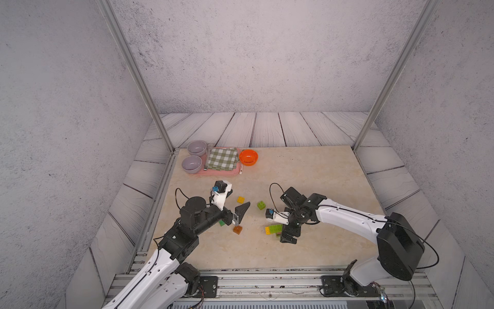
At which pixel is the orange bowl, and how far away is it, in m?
(249, 157), 1.144 m
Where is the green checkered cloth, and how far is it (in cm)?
(226, 159), 116.6 cm
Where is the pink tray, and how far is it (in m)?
(205, 170), 1.114 m
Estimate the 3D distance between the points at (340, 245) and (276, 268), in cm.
29.5
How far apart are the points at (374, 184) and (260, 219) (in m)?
0.690
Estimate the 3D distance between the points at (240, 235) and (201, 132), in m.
0.648
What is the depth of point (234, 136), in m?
1.208
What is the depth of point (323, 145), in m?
1.270
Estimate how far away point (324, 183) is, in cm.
106.3
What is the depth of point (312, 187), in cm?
104.7
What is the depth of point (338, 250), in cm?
84.1
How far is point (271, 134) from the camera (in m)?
1.196
